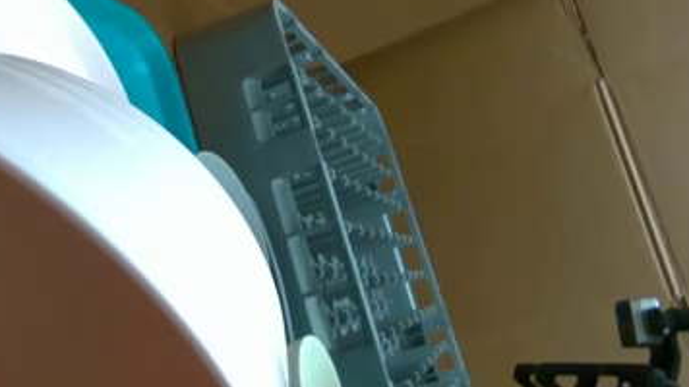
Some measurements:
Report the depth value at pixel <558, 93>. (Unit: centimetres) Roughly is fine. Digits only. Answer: 112
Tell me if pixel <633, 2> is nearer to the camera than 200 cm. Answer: yes
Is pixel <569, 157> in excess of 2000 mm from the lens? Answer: no
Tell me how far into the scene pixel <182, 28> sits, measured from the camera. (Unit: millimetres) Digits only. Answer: 602
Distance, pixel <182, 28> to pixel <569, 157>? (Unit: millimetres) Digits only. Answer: 746
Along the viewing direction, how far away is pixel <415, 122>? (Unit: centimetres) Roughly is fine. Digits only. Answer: 119
